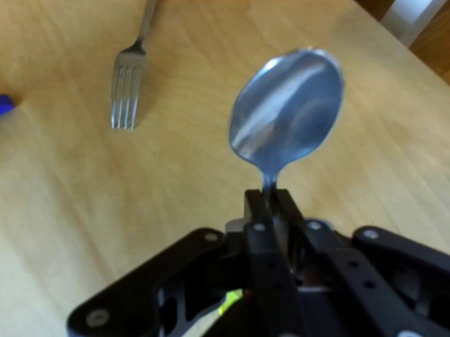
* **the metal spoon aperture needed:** 2 in.
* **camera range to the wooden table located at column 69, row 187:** 12 in.
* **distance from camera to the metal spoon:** 5 in.
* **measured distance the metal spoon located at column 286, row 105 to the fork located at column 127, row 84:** 8 in.
